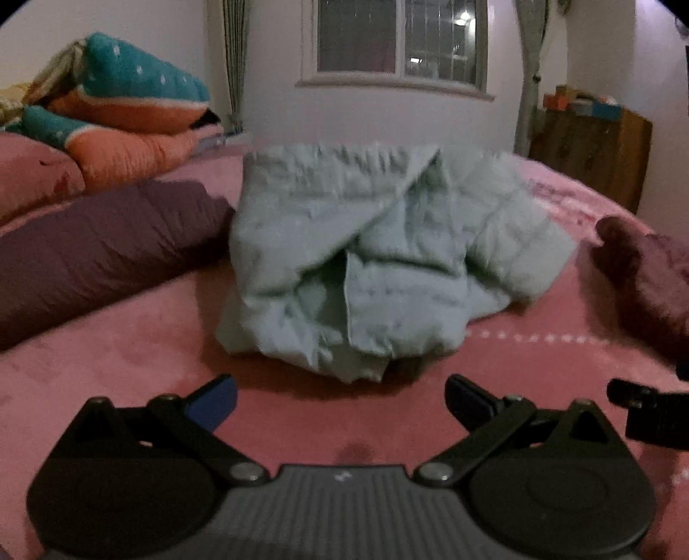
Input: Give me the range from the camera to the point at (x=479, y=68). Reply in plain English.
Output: The point at (x=479, y=68) sits about 1.717 meters away.
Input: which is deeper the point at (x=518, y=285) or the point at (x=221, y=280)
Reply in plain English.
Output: Farther: the point at (x=221, y=280)
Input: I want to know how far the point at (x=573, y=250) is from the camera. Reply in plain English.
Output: The camera is 0.272 meters from the point at (x=573, y=250).
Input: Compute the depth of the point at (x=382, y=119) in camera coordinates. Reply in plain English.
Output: I'd say 2.012 meters.
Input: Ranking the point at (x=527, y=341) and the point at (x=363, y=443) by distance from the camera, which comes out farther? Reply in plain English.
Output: My answer is the point at (x=527, y=341).
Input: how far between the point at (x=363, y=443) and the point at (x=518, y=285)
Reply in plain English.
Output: They're about 0.189 meters apart.
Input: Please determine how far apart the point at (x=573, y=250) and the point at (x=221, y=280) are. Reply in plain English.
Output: About 0.389 meters.
